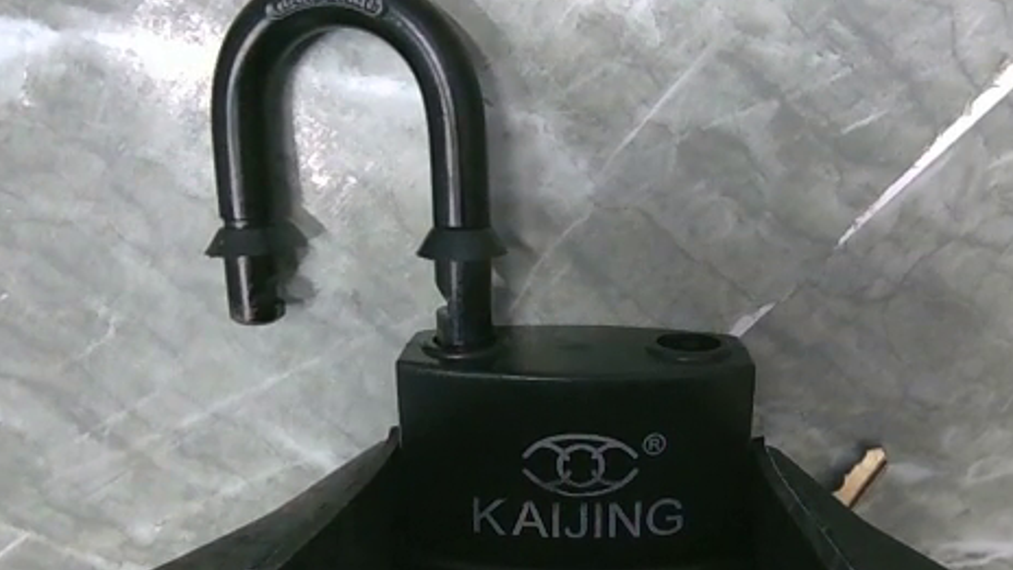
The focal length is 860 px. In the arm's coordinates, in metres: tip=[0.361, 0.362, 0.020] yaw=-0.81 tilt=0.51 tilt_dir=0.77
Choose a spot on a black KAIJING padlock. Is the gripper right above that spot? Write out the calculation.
Black KAIJING padlock: at (573, 457)
Spot straight below the gripper: (574, 462)
Error right in the image ≈ 0.001 m
Error up in the image ≈ 0.013 m
Image right, in the arm's axes = (cos(yaw), sin(yaw)) = (cos(-0.81), sin(-0.81)) = (0.689, -0.724)
Image up, in the arm's axes = (-sin(yaw), cos(yaw)) = (0.724, 0.689)
Move = error right × image right + error up × image up = 0.001 × (0.689, -0.724) + 0.013 × (0.724, 0.689) = (0.010, 0.008) m
Target = tip + move = (0.361, 0.362) + (0.010, 0.008) = (0.371, 0.370) m
Length of the move = √(0.010² + 0.008²) = 0.013 m
Lined up (within 0.02 m)? 0.013 < 0.02, so yes
